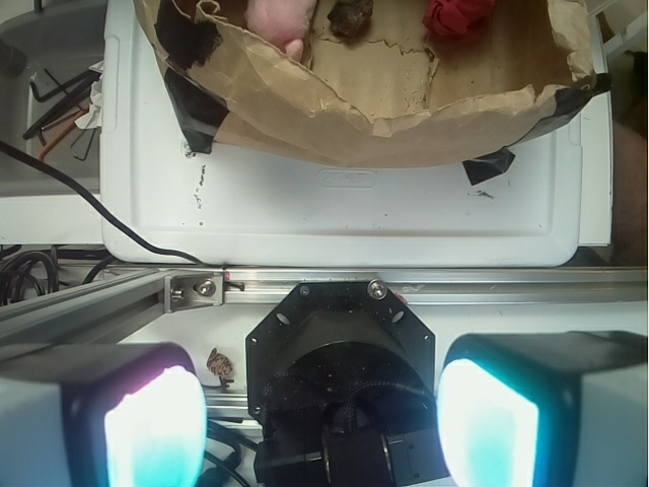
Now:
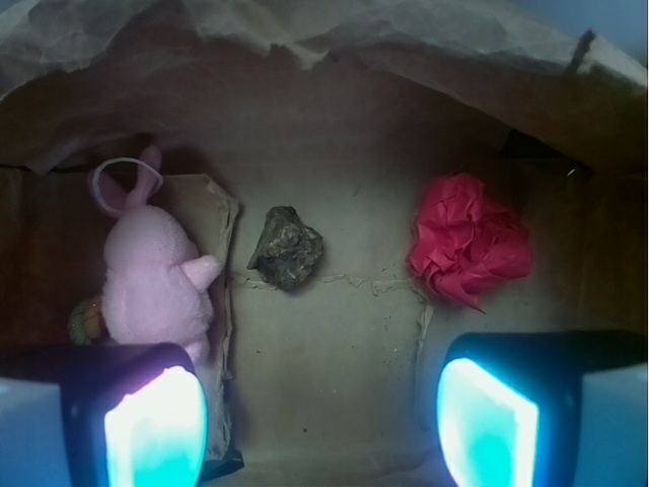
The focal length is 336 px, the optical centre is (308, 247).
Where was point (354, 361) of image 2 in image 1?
[385, 94]
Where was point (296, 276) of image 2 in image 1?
[357, 19]
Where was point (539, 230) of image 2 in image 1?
[506, 18]
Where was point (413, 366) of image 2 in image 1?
[423, 103]
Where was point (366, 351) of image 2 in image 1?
[394, 89]
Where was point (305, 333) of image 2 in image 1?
[356, 72]
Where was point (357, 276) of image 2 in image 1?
[391, 41]
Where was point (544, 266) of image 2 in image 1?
[509, 40]
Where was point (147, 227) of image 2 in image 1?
out of view
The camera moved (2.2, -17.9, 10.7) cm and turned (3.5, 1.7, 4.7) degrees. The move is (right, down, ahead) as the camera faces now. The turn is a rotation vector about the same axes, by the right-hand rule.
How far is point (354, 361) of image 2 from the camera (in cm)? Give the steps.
Match in image 1: (385, 94)
Lens distortion: small
With the camera's turn undone = (385, 94) rotated by (-3.5, -1.7, -4.7) degrees = (361, 114)
Disparity in y = 114 - 361 = -247 px
Pixels from centre = 114 - 247 = -133 px
Depth = (focal length × move down - pixels from centre × move ahead) / disparity = (336 × (-17.9) - (-133) × 10.7) / (-247) = (-6014.4 - (-1423.1)) / (-247) = -4591.3 / (-247) = 18.6 cm
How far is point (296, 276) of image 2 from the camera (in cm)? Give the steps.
Match in image 1: (357, 19)
Lens distortion: too large to triangulate
Depth by eye ≈ 16.0 cm
